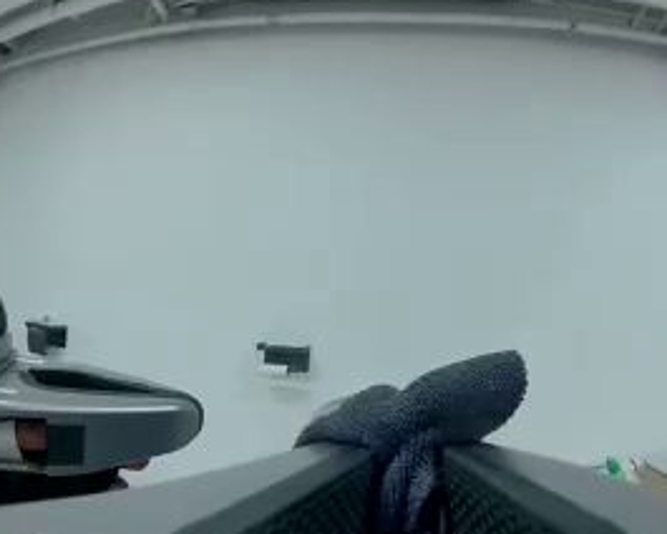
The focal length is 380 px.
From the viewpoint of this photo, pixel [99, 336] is 1.539 meters away.
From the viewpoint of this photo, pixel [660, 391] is 1.088 meters away.
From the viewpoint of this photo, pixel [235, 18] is 1.556 meters away.
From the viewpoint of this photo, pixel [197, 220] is 1.516 meters away.
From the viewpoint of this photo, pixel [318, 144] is 1.467 meters away.
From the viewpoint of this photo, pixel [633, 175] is 1.215 meters away.
